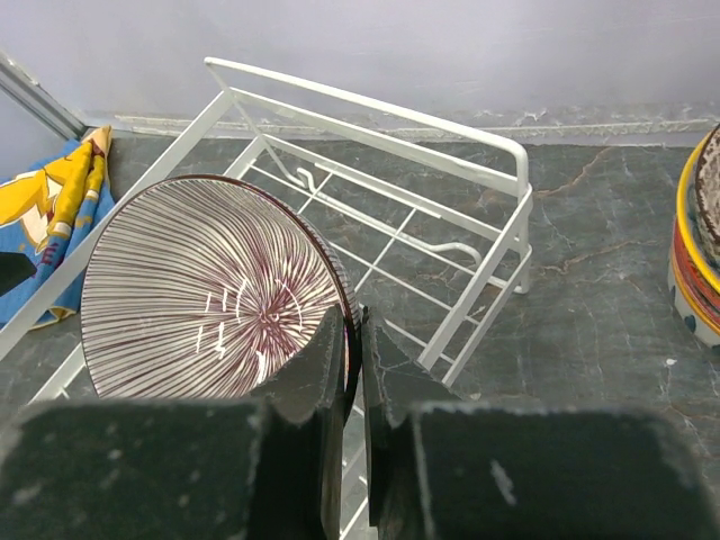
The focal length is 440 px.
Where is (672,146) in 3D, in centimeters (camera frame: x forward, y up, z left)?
(31.1, 8.9, -22.4)

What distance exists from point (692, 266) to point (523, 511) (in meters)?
0.208

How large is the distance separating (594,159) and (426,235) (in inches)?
5.38

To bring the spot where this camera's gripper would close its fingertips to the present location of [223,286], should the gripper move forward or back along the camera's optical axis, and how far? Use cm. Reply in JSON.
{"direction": "forward", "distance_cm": 3.4}

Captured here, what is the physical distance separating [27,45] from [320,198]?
1.420 ft

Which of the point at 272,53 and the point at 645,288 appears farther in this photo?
the point at 272,53

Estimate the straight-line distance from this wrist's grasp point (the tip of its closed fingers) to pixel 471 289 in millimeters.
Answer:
67

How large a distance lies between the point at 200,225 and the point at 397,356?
0.104 meters

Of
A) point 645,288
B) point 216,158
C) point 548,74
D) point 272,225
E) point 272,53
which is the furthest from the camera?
point 216,158

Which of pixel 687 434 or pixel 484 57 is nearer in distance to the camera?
pixel 687 434

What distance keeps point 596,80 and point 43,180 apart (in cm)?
61.7

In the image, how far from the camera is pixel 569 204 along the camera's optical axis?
0.316 meters

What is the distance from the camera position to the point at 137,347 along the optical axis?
0.579 feet

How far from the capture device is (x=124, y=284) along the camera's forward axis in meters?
0.171

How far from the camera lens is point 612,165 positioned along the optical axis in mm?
318

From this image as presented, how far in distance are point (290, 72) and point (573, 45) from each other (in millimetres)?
226

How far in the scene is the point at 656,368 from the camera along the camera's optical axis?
0.248 meters

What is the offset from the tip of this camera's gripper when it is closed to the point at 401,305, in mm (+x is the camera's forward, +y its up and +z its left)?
(174, -8, -32)

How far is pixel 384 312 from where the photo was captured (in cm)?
32.6

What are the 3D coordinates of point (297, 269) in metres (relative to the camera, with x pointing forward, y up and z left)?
(0.170, 0.001, 0.024)

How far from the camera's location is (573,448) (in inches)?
1.31

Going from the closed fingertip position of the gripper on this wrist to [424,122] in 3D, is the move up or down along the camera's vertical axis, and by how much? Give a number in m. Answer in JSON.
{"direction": "up", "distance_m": 0.088}

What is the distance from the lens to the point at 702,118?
29.5cm

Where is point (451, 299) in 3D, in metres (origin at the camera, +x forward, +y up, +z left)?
(0.312, -0.020, -0.065)

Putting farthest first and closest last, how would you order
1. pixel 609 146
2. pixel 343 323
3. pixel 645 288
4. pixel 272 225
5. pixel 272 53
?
pixel 272 53, pixel 609 146, pixel 645 288, pixel 272 225, pixel 343 323

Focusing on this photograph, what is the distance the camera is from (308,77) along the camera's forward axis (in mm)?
381

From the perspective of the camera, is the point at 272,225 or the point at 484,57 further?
the point at 484,57
